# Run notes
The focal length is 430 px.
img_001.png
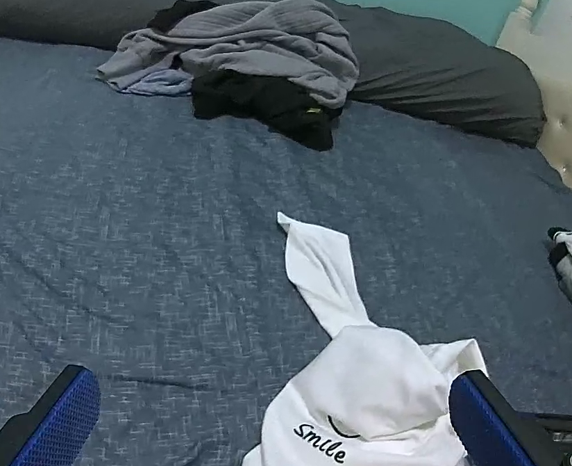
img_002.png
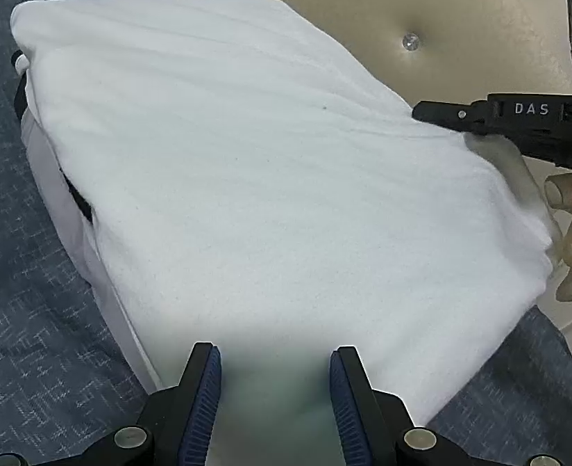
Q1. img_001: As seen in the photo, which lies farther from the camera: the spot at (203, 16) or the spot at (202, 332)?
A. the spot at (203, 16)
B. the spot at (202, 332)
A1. A.

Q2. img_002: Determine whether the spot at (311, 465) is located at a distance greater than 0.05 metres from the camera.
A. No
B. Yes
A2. B.

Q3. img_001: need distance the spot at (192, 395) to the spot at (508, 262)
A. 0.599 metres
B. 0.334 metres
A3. A.

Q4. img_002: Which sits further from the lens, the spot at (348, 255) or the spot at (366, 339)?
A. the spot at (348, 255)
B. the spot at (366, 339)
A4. A.

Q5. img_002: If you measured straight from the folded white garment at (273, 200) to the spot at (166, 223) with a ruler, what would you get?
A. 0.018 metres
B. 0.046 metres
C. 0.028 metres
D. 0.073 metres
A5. B.

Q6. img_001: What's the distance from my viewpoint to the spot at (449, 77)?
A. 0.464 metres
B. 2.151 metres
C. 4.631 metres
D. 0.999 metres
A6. D.

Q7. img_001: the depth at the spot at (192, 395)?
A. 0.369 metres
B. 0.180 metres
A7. A.

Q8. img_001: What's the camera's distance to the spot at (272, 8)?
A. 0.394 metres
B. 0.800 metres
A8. B.

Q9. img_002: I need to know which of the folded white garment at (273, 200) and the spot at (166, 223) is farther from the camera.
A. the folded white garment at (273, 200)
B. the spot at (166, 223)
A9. A.

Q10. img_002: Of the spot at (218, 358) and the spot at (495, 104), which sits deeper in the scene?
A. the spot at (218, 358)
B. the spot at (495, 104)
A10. B.

